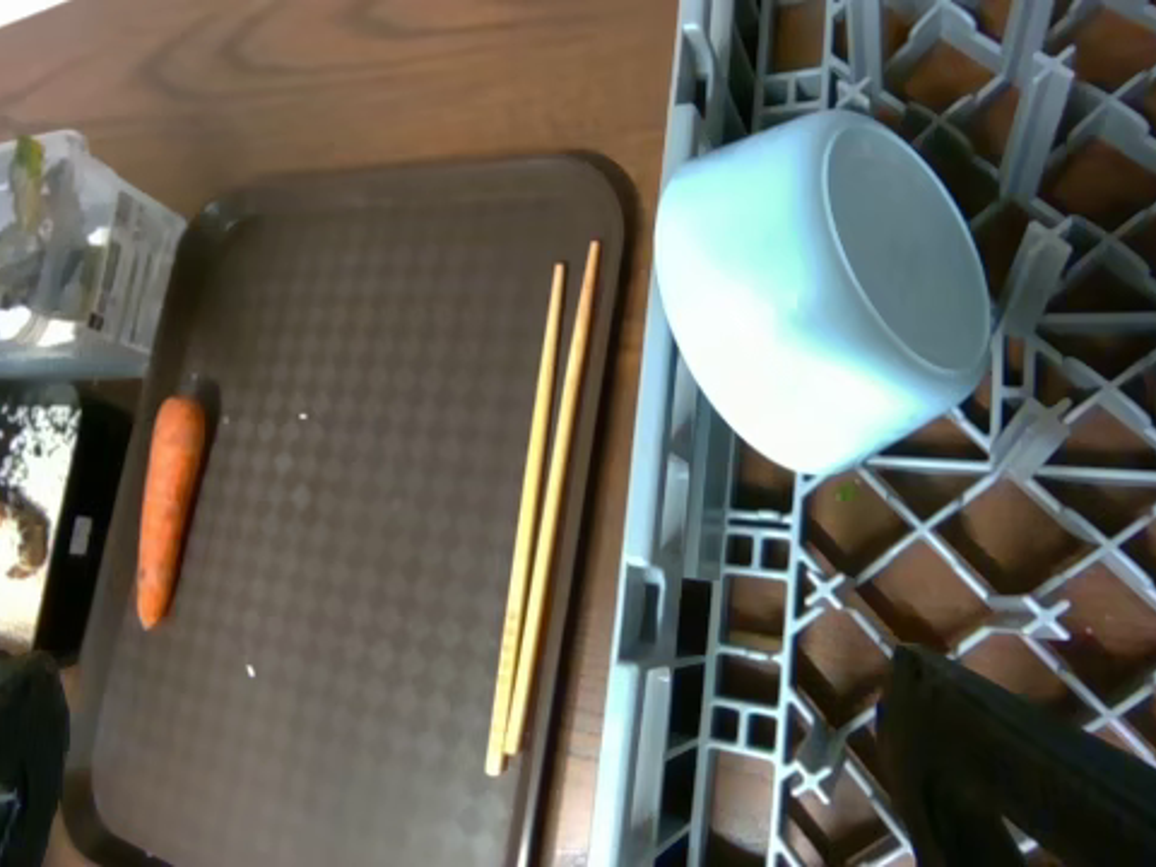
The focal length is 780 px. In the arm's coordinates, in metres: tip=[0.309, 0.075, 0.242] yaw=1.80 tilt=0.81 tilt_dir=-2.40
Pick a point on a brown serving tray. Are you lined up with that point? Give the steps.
Brown serving tray: at (282, 726)
Going straight down, the gripper lands at: (765, 662)
Error right in the picture ≈ -0.244 m
Error up in the picture ≈ -0.039 m
Picture right, in the arm's axes = (cos(yaw), sin(yaw)) = (cos(1.80), sin(1.80)) = (-0.227, 0.974)
Picture up, in the arm's axes = (-sin(yaw), cos(yaw)) = (-0.974, -0.227)
Move = error right * picture right + error up * picture up = -0.244 * (-0.227, 0.974) + (-0.039) * (-0.974, -0.227) = (0.093, -0.229) m
Target = tip + move = (0.309, 0.075) + (0.093, -0.229) = (0.402, -0.154) m
Distance to move = sqrt(0.093^2 + (-0.229)^2) = 0.247 m
Lined up (within 0.02 m)? 0.247 >= 0.02, so no
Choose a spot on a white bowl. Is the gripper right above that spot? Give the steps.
White bowl: at (817, 263)
Going straight down, the gripper lands at: (765, 662)
Error right in the picture ≈ 0.037 m
Error up in the picture ≈ 0.107 m
Picture right, in the arm's axes = (cos(yaw), sin(yaw)) = (cos(1.80), sin(1.80)) = (-0.227, 0.974)
Picture up, in the arm's axes = (-sin(yaw), cos(yaw)) = (-0.974, -0.227)
Move = error right * picture right + error up * picture up = 0.037 * (-0.227, 0.974) + 0.107 * (-0.974, -0.227) = (-0.113, 0.012) m
Target = tip + move = (0.309, 0.075) + (-0.113, 0.012) = (0.196, 0.087) m
Distance to move = sqrt((-0.113)^2 + 0.012^2) = 0.114 m
Lined up (within 0.02 m)? 0.114 >= 0.02, so no
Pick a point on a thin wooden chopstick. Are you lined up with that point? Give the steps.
Thin wooden chopstick: at (555, 292)
Going straight down, the gripper lands at: (765, 662)
Error right in the picture ≈ -0.086 m
Error up in the picture ≈ 0.171 m
Picture right, in the arm's axes = (cos(yaw), sin(yaw)) = (cos(1.80), sin(1.80)) = (-0.227, 0.974)
Picture up, in the arm's axes = (-sin(yaw), cos(yaw)) = (-0.974, -0.227)
Move = error right * picture right + error up * picture up = -0.086 * (-0.227, 0.974) + 0.171 * (-0.974, -0.227) = (-0.147, -0.123) m
Target = tip + move = (0.309, 0.075) + (-0.147, -0.123) = (0.162, -0.048) m
Distance to move = sqrt((-0.147)^2 + (-0.123)^2) = 0.192 m
Lined up (within 0.02 m)? 0.192 >= 0.02, so no
